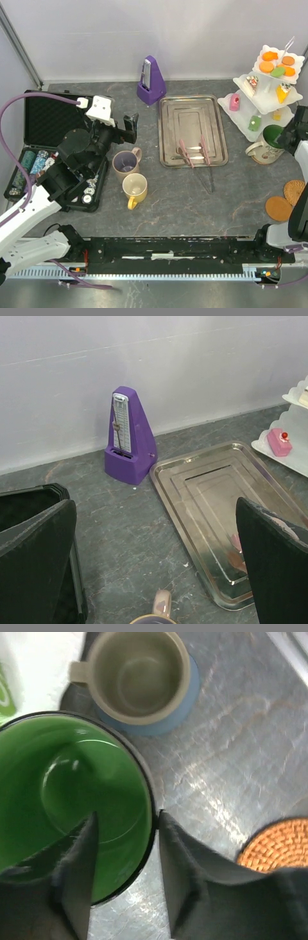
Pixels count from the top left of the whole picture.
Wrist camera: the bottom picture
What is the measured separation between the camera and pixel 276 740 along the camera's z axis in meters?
0.237

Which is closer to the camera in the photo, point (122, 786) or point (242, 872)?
point (242, 872)

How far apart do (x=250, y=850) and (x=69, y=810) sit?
15.8 centimetres

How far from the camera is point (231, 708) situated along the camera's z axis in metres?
0.234

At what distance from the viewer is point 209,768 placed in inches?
9.56

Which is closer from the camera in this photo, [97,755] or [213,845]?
[97,755]

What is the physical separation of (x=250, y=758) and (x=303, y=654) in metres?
0.089

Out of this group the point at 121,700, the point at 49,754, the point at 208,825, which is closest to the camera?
the point at 49,754

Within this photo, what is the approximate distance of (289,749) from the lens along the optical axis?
23.8cm

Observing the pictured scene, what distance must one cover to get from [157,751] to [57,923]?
0.191m

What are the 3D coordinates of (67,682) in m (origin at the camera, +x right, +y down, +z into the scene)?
(-0.070, -0.083, 0.217)

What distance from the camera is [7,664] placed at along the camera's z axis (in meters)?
0.231

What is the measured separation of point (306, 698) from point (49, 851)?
230 millimetres

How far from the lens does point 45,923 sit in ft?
0.190

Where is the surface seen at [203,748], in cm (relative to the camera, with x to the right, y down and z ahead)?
(4.1, -3.2, 24.0)

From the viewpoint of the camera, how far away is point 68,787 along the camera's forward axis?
0.191 metres

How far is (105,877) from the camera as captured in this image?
0.152 meters
